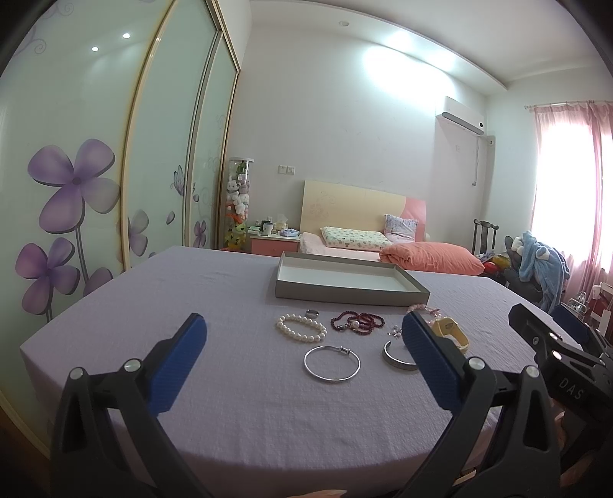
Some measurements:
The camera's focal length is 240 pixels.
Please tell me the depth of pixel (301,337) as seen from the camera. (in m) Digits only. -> 0.313
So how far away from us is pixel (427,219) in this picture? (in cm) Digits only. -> 265.2
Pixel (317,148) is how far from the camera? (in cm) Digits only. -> 234.7
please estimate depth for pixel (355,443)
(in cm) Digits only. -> 15.7
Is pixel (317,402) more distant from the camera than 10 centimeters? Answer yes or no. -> yes
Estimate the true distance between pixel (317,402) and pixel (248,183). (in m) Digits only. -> 2.236
